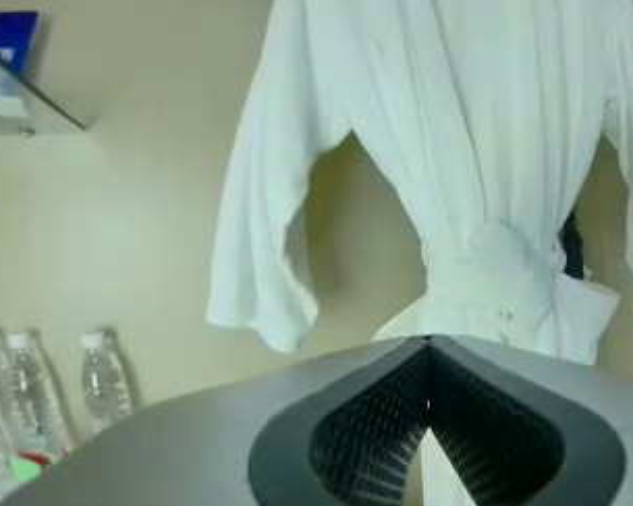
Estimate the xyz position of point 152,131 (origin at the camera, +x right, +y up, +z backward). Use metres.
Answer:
(-0.259, 0.169, -0.465)

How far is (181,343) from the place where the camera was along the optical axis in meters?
0.499

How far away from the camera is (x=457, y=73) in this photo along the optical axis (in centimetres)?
28.5

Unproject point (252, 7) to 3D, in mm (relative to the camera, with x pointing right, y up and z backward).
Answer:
(-147, 421, -475)

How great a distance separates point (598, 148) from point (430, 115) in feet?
2.243

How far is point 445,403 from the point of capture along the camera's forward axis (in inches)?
3.80

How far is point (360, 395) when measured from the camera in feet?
0.264

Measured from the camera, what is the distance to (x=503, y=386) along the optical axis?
0.069 m

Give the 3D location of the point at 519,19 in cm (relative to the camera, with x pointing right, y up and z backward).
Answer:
(22.0, 27.1, -24.3)

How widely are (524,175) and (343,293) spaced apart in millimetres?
360

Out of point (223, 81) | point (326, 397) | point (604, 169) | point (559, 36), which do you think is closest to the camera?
point (326, 397)

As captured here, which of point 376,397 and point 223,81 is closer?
point 376,397

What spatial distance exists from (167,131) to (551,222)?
21.44 inches

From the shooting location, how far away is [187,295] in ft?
1.630

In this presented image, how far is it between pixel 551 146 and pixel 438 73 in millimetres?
153

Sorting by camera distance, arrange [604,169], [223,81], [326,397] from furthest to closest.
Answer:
[604,169] > [223,81] > [326,397]

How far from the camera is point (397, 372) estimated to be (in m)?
0.093

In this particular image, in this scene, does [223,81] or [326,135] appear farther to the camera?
[223,81]

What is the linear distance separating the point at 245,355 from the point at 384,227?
0.315 m

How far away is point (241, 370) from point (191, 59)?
0.494 meters

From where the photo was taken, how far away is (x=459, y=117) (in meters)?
0.284

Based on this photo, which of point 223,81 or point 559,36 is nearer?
point 559,36

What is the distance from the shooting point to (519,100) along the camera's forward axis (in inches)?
10.36
